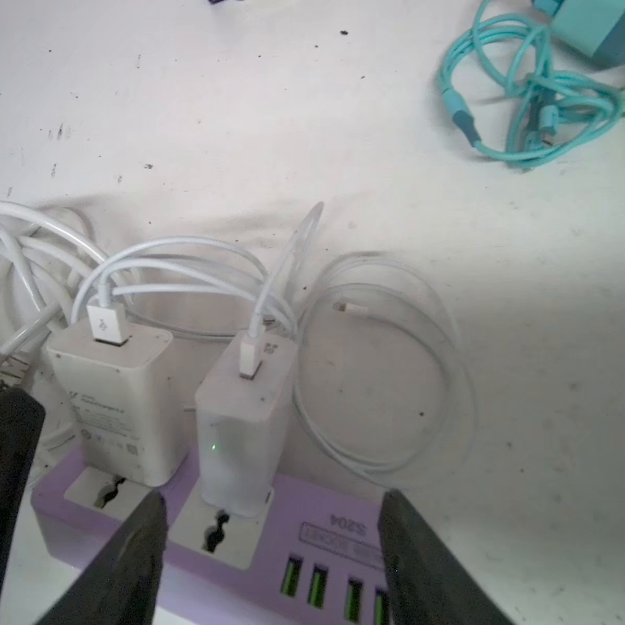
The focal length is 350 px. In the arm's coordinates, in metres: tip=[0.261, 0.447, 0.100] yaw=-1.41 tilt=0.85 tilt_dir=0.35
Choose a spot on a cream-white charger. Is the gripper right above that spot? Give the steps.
Cream-white charger: at (112, 400)
Spot straight below the gripper: (298, 486)
Offset right in the picture ≈ -0.064 m
Offset up in the picture ≈ 0.030 m
Picture right, in the arm's axes = (cos(yaw), sin(yaw)) = (cos(-1.41), sin(-1.41)) = (0.160, -0.987)
Picture up, in the arm's axes = (-sin(yaw), cos(yaw)) = (0.987, 0.160)
Move = offset right × picture right + offset up × picture up = -0.064 × (0.160, -0.987) + 0.030 × (0.987, 0.160) = (0.019, 0.068) m
Goal = tip + move = (0.261, 0.447) + (0.019, 0.068) = (0.280, 0.515) m
Distance to move = √(0.019² + 0.068²) = 0.071 m
Lined up (within 0.02 m)? 0.071 ≥ 0.02, so no
